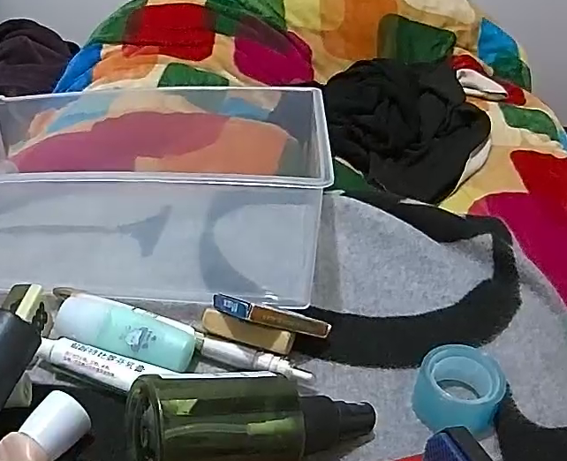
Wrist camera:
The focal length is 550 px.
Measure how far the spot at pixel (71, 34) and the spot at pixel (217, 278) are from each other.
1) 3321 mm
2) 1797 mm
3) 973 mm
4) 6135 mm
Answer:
2
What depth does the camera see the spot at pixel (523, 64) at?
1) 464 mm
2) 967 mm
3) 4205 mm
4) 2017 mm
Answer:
2
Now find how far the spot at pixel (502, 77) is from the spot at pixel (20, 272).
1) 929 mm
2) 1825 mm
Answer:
1
